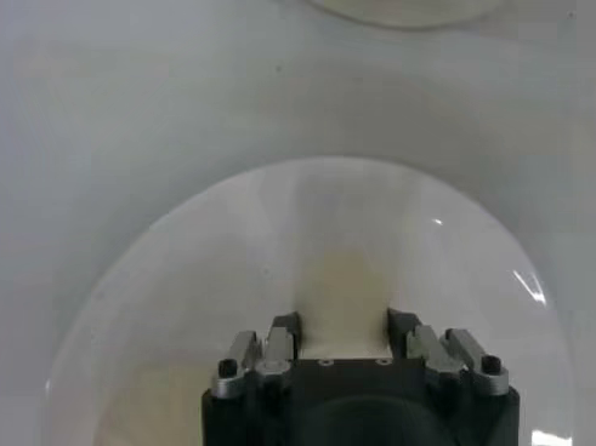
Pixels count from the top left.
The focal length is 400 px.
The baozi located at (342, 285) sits 24 cm from the camera.
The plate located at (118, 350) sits 21 cm from the camera.
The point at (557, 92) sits 28 cm from the camera.
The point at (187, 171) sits 24 cm from the camera.
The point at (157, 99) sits 24 cm from the camera.
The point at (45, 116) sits 23 cm from the camera.
